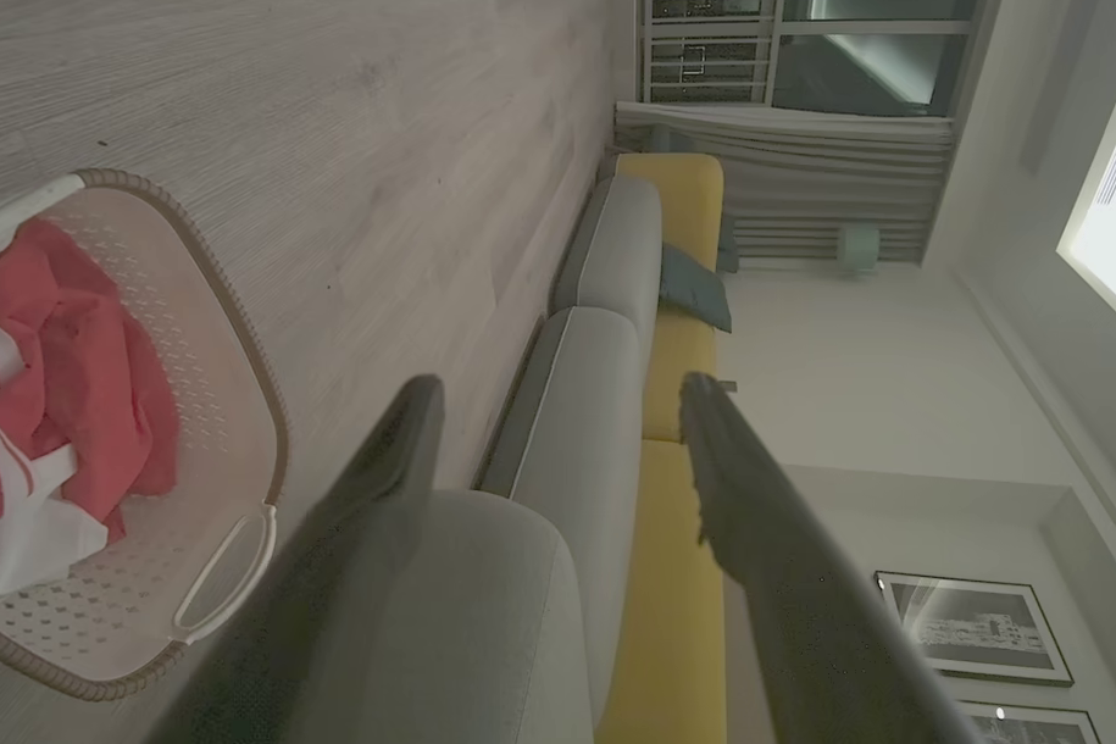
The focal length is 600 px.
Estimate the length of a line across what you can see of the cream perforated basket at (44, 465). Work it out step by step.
Real span: about 25.8 cm
Edge pixels: (44, 187), (44, 682)
Apparent span = 682 - 187 = 495 px
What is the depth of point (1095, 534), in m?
2.68
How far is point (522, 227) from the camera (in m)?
1.84
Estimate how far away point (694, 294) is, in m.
3.16
